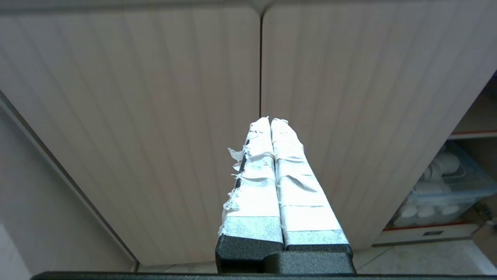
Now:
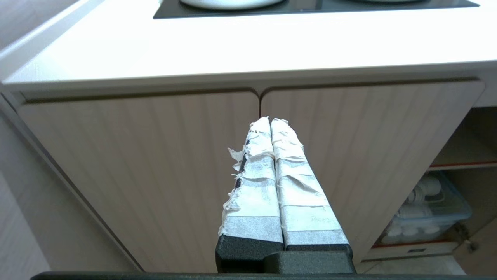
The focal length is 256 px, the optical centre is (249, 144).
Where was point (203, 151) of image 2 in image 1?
[192, 93]
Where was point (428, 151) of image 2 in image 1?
[460, 100]
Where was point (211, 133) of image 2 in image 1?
[201, 67]
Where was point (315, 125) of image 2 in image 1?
[328, 58]
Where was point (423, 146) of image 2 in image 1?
[455, 92]
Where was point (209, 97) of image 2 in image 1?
[197, 11]
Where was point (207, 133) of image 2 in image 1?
[196, 66]
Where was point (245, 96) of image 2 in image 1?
[242, 10]
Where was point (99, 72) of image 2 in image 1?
out of view
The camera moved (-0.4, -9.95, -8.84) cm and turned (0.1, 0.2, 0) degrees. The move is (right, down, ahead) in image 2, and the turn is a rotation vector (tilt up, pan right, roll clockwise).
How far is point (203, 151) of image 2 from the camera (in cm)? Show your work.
Same point in image 1: (192, 93)
Lens distortion: small
With the camera's turn undone = (192, 93) rotated by (-0.1, -0.2, 0) degrees = (191, 93)
Disparity in y = 93 - 151 = -58 px
Pixels from centre = 93 - 144 = -51 px
Depth = (focal length * move down - pixels from centre * move ahead) / disparity = (256 * (-9.95) - (-51) * (-8.84)) / (-58) = (-2547.2 - 450.84) / (-58) = -2998.04 / (-58) = 51.7 cm
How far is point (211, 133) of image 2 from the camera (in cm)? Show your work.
Same point in image 1: (201, 67)
Lens distortion: small
With the camera's turn undone = (201, 67) rotated by (-0.1, -0.2, 0) degrees = (200, 67)
Disparity in y = 67 - 133 = -66 px
Pixels from centre = 67 - 144 = -77 px
Depth = (focal length * move down - pixels from centre * move ahead) / disparity = (256 * (-9.95) - (-77) * (-8.84)) / (-66) = (-2547.2 - 680.68) / (-66) = -3227.88 / (-66) = 48.9 cm
